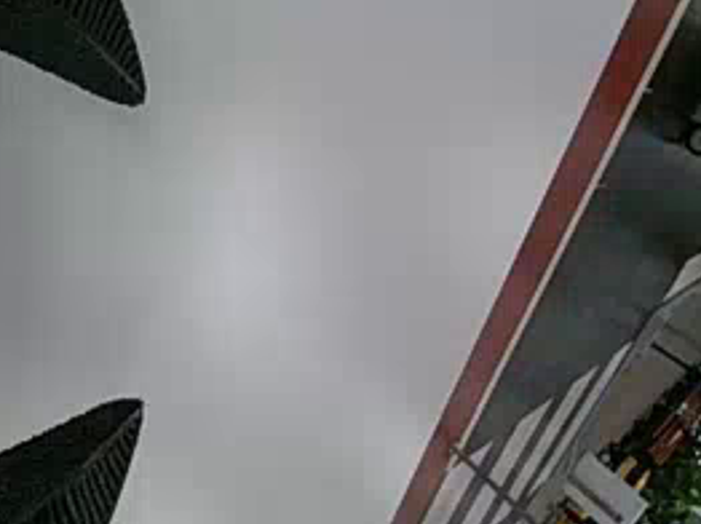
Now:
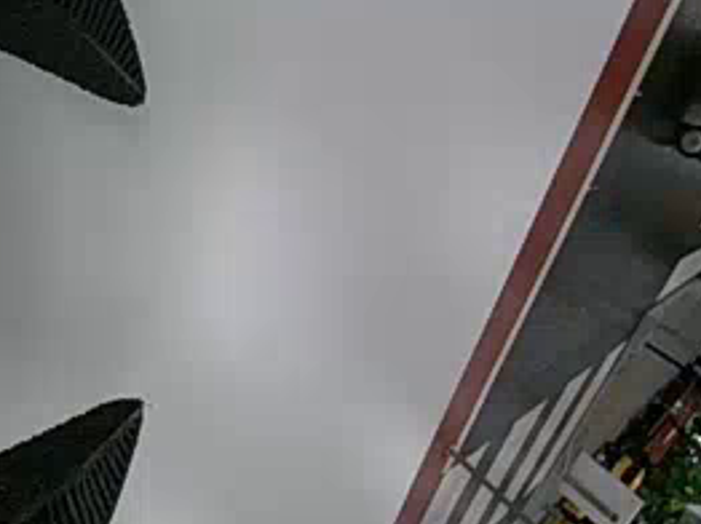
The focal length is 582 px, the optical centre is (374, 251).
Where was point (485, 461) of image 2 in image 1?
[488, 460]
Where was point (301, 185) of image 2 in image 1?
[288, 162]
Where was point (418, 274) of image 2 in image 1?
[417, 262]
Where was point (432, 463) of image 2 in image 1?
[432, 462]
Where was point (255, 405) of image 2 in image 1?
[243, 397]
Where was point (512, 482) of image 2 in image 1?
[515, 482]
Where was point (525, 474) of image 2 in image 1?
[529, 474]
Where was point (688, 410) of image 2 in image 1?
[694, 412]
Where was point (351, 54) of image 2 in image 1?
[343, 20]
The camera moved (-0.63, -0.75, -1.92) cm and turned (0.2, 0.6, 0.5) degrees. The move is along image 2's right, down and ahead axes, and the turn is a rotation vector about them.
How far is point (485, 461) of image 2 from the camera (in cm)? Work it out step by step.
In image 1: (488, 460)
Lens distortion: small
With the camera's turn undone = (488, 460) rotated by (-0.2, -0.6, -0.5) degrees = (484, 461)
Shift in x = 484 − 485 = -1 px, too small to triangulate
Estimated depth ≈ 420.1 cm
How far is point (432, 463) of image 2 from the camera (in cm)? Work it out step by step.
In image 1: (432, 462)
Lens distortion: small
With the camera's turn undone = (432, 462) rotated by (-0.2, -0.6, -0.5) degrees = (428, 464)
Shift in x = 428 − 432 = -4 px, too small to triangulate
Estimated depth ≈ 343.1 cm
